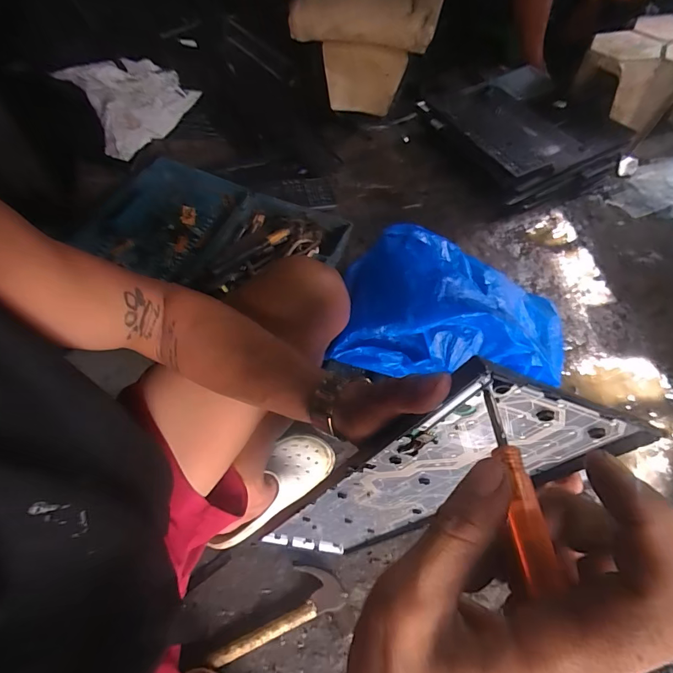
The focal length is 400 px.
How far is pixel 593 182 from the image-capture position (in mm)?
1159

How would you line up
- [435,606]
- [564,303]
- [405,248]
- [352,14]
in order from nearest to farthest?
1. [435,606]
2. [405,248]
3. [564,303]
4. [352,14]

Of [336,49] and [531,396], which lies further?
[336,49]

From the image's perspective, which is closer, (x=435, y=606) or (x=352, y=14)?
(x=435, y=606)

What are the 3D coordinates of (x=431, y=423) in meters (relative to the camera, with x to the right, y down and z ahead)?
(0.056, 0.051, 0.233)

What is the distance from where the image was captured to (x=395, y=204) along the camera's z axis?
1225 millimetres

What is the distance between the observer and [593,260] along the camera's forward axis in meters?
1.06

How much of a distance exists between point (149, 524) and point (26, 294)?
0.849 feet

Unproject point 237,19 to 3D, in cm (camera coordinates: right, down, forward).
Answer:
(-41.1, -131.1, 163.1)

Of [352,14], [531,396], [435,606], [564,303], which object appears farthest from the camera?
[352,14]

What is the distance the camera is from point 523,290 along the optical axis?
100.4 centimetres

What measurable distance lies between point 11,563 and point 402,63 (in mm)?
1385

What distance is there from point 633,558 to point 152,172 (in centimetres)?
125.9

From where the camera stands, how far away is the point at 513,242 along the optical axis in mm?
1111

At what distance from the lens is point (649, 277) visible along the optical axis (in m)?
1.02

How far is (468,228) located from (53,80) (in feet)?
4.17

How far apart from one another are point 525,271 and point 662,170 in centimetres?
62.6

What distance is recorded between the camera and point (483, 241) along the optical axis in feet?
3.64

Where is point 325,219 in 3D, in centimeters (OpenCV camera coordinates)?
(-3.1, -32.5, 109.8)

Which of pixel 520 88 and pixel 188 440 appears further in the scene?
pixel 520 88

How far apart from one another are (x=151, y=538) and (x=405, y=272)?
625 millimetres

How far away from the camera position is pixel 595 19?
1.32 metres

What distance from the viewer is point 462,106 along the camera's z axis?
1207 millimetres
